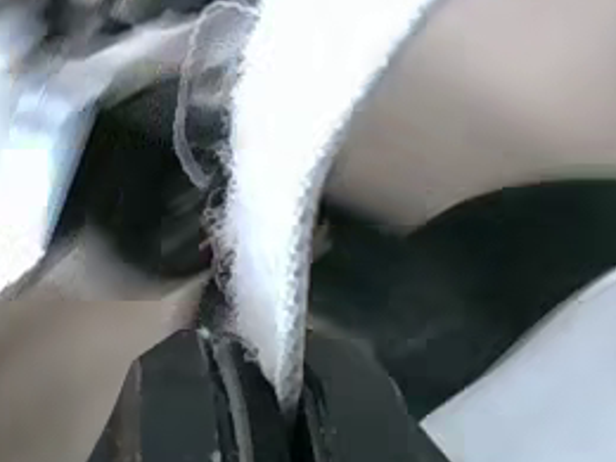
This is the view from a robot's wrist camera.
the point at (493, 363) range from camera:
22.1 centimetres.
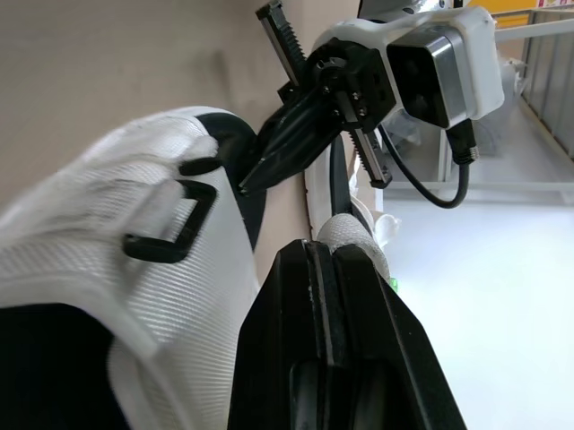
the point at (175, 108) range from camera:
16.3 centimetres.
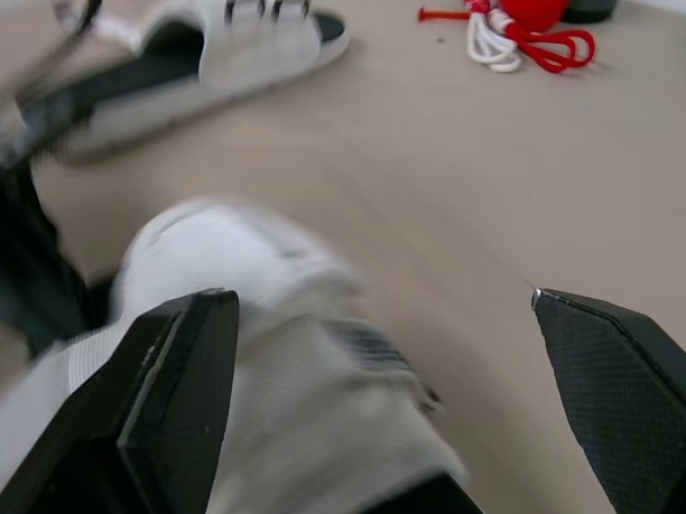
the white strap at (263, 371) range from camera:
10.8 centimetres.
